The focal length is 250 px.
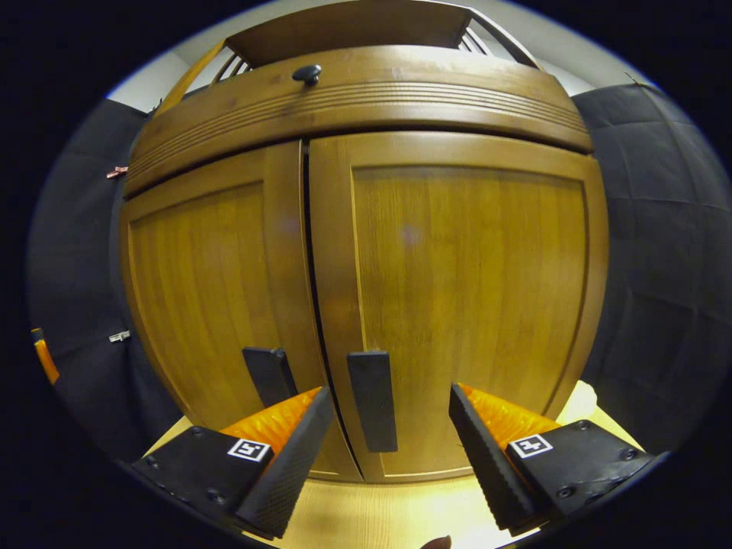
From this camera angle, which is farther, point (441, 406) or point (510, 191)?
point (441, 406)

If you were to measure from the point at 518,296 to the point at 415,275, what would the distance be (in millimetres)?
93

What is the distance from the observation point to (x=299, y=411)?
0.348ft

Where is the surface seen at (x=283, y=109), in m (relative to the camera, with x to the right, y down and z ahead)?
(-0.079, -0.168, 0.163)

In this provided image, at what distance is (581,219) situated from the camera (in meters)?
0.15

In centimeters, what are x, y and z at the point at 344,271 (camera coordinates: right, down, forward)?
(-1.7, -0.2, 18.6)

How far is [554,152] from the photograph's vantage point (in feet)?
0.46

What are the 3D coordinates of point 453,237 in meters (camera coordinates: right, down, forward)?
(0.065, -0.032, 0.173)

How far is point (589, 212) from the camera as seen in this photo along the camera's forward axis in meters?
0.15

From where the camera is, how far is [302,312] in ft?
0.66

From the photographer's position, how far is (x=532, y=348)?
7.38 inches

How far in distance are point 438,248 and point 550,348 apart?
0.17m

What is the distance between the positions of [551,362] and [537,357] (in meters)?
0.03

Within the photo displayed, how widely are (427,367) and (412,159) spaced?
19.8 cm

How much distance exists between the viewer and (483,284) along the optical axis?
0.587 ft

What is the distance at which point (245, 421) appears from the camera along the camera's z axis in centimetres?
8.6

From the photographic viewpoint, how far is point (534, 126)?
0.14 metres

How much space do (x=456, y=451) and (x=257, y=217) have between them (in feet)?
1.29

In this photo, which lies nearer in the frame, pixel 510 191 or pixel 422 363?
pixel 510 191

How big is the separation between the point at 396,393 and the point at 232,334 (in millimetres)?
176

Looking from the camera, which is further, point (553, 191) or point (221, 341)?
point (221, 341)
